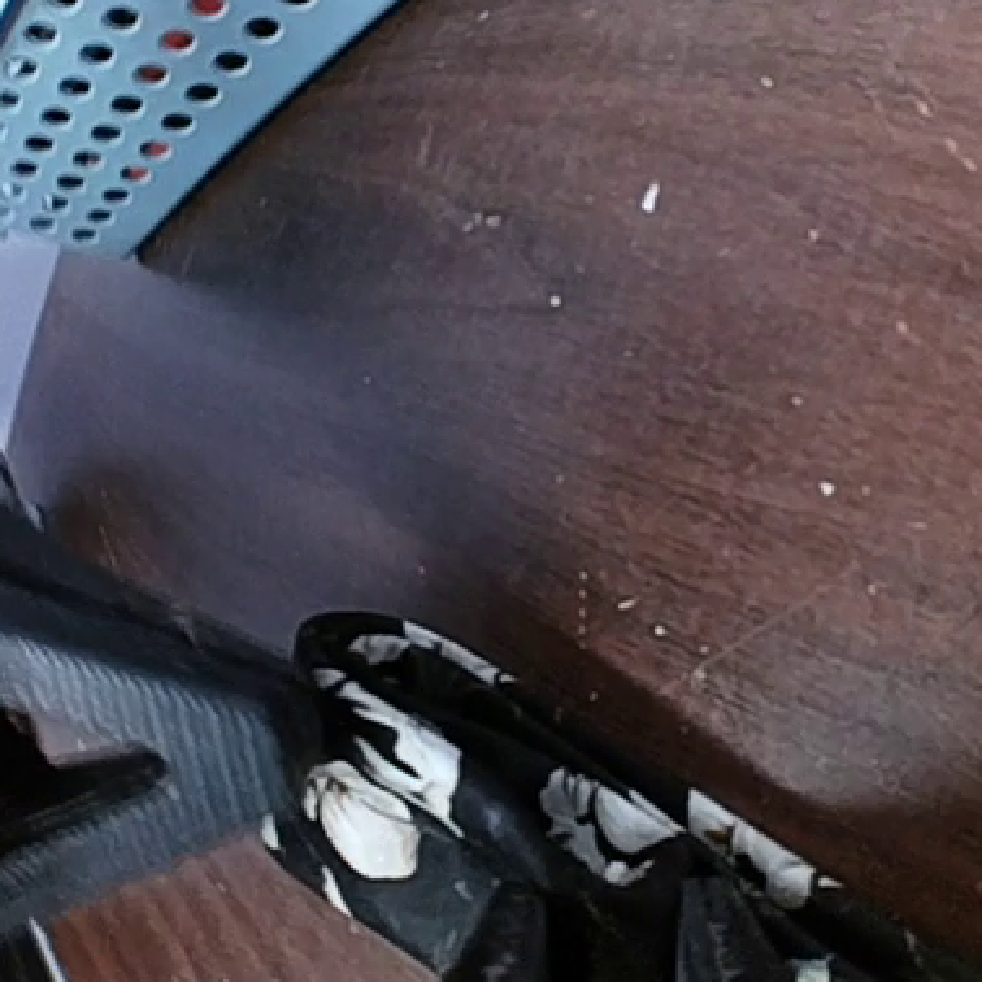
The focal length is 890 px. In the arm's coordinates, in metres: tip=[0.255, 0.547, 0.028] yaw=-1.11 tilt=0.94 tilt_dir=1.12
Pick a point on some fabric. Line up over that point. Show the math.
Fabric: at (606, 926)
Going straight down, the gripper lands at: (613, 920)
Offset right in the picture ≈ 0.001 m
Offset up in the picture ≈ 0.000 m
Picture right, in the arm's axes = (cos(yaw), sin(yaw)) = (cos(-1.11), sin(-1.11)) = (0.445, -0.896)
Picture up, in the arm's axes = (-sin(yaw), cos(yaw)) = (0.896, 0.445)
Move = offset right * picture right + offset up * picture up = 0.001 * (0.445, -0.896) + 0.000 * (0.896, 0.445) = (0.000, -0.001) m
Goal = tip + move = (0.255, 0.547) + (0.000, -0.001) = (0.255, 0.546) m
Distance to move = sqrt(0.000^2 + (-0.001)^2) = 0.001 m
Lined up before the move (within 0.02 m)? 0.001 < 0.02, so yes
